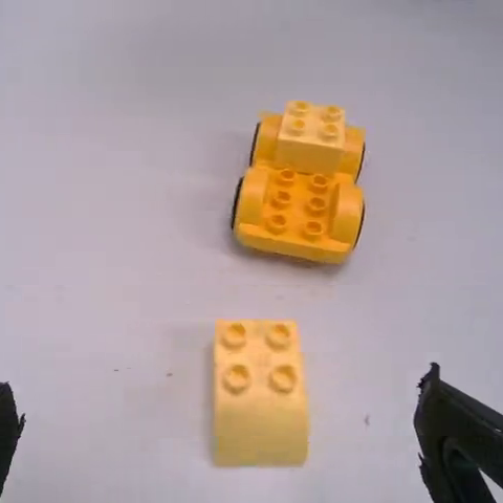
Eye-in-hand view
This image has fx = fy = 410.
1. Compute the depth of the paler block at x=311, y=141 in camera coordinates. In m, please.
0.200 meters
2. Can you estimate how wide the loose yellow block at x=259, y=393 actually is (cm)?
3.3 centimeters
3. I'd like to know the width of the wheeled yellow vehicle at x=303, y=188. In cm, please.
5.6 centimeters
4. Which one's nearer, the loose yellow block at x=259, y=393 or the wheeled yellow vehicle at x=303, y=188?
the loose yellow block
